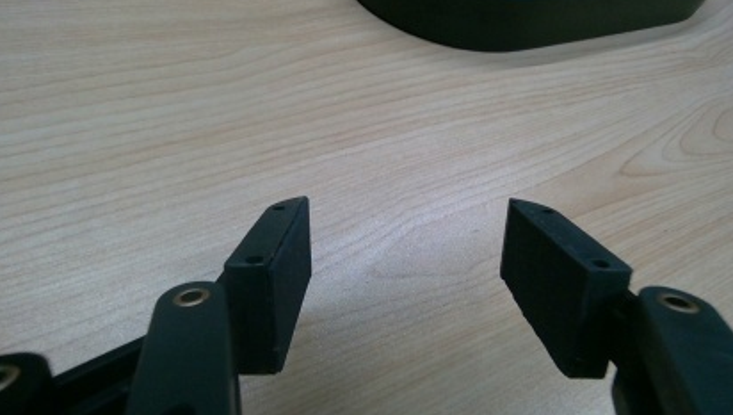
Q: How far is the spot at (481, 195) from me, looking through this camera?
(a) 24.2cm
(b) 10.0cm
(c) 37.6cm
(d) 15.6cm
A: d
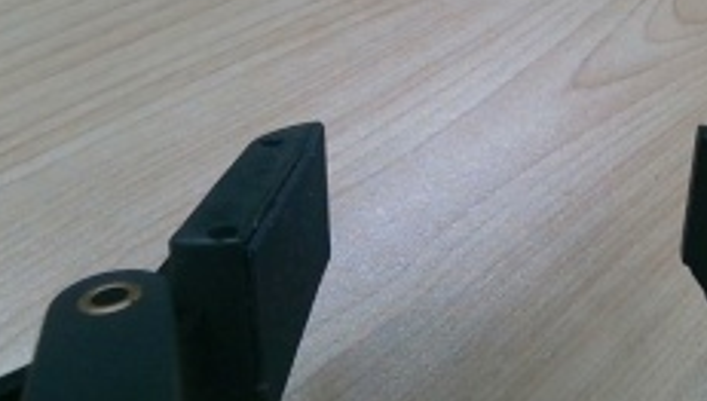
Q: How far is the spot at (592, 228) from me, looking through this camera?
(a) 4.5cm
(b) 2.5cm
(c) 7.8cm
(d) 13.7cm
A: d
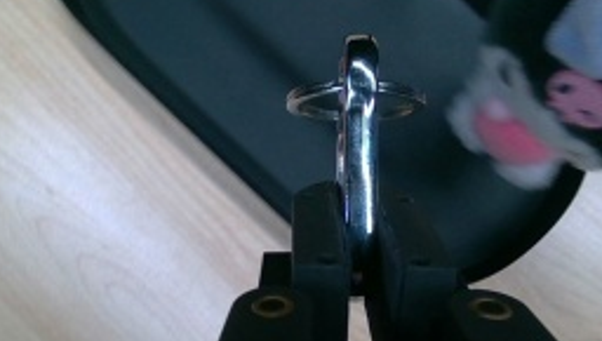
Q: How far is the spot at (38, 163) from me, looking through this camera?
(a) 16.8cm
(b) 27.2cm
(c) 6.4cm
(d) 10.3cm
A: b
